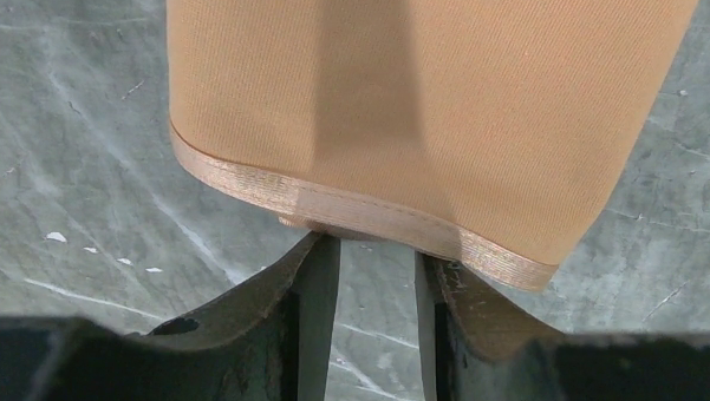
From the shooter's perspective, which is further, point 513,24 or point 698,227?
point 698,227

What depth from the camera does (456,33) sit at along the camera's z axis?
3.63 inches

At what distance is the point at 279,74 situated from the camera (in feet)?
0.327

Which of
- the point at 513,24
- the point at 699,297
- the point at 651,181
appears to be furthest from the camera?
the point at 699,297

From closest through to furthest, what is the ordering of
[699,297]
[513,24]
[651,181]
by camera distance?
1. [513,24]
2. [651,181]
3. [699,297]

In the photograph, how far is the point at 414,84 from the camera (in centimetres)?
9.8

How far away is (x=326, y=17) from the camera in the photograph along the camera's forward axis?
0.093 meters

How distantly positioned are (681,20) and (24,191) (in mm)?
174

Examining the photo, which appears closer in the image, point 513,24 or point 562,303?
point 513,24

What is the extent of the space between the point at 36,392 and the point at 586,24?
0.307 ft

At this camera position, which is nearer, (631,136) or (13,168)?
(631,136)

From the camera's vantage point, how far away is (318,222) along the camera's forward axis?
12.0 centimetres

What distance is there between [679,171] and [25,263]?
201mm

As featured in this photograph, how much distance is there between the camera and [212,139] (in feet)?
0.359

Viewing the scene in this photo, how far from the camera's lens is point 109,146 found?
0.144 metres

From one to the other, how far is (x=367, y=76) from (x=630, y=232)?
99mm

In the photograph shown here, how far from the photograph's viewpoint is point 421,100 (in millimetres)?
99

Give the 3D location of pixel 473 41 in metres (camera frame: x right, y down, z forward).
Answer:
(0.022, -0.030, 0.093)

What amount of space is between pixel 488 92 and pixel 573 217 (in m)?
0.035

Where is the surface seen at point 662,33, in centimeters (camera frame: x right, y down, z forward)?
(5.8, -3.2, 9.0)

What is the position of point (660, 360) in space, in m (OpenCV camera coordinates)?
(0.020, 0.010, 0.032)

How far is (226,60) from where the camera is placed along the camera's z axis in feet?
0.329

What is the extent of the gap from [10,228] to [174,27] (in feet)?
0.332
